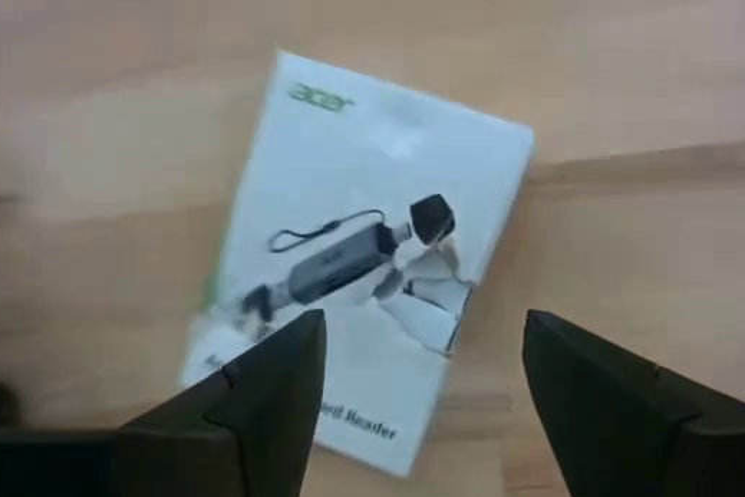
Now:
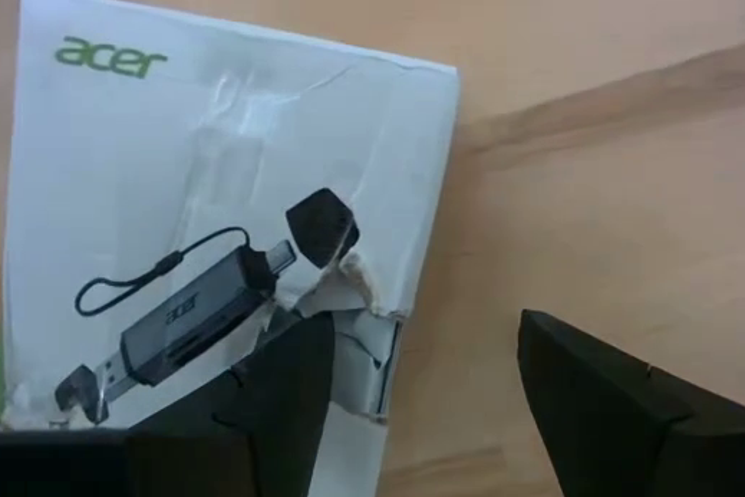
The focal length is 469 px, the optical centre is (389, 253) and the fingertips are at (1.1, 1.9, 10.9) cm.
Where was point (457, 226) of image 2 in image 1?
[520, 230]
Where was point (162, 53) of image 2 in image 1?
[352, 100]
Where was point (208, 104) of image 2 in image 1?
[374, 133]
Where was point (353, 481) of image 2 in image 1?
[414, 398]
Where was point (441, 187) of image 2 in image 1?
[511, 205]
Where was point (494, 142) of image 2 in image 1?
[547, 180]
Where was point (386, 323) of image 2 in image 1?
[464, 288]
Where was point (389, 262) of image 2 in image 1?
[472, 247]
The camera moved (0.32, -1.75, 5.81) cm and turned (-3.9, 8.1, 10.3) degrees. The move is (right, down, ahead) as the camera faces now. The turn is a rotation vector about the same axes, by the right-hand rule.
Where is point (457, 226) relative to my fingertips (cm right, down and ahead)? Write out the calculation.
Same point in image 1: (520, 230)
Lens distortion: small
Corrected for the turn = (520, 230) rotated by (3.9, -8.1, -10.3) degrees = (443, 182)
Shift in y = 182 - 226 = -44 px
Pixels from centre = 182 - 253 = -71 px
Depth = (focal length * move down - pixels from centre * move ahead) / shift = (469 * (-1.75) - (-71) * 5.81) / (-44) = (-820.75 - (-412.51)) / (-44) = -408.24 / (-44) = 9.3 cm
Right of the camera = (x - centre x) * depth / focal length = (457 - 389) * 9.3 / 469 = 1.3 cm
Down from the camera = (y - centre y) * depth / focal length = (226 - 253) * 9.3 / 469 = -0.5 cm
From the fingertips = (right, down, depth) - fingertips = (1.3, -0.5, 9.3) - (1.1, 1.9, 10.9) = (0.2, -2.4, -1.6) cm
Would the fingertips close on that exact spot? no
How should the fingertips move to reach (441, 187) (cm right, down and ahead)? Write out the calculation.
Same point in image 1: (511, 205)
Lens distortion: small
Corrected for the turn = (511, 205) rotated by (3.9, -8.1, -10.3) degrees = (430, 159)
Shift in y = 159 - 187 = -28 px
Pixels from centre = 159 - 253 = -94 px
Depth = (focal length * move down - pixels from centre * move ahead) / shift = (469 * (-1.75) - (-94) * 5.81) / (-28) = (-820.75 - (-546.14)) / (-28) = -274.61 / (-28) = 9.8 cm
Right of the camera = (x - centre x) * depth / focal length = (441 - 389) * 9.8 / 469 = 1.1 cm
Down from the camera = (y - centre y) * depth / focal length = (187 - 253) * 9.8 / 469 = -1.4 cm
From the fingertips = (right, down, depth) - fingertips = (1.1, -1.4, 9.8) - (1.1, 1.9, 10.9) = (0.0, -3.3, -1.1) cm
Would the fingertips close on that exact spot? no
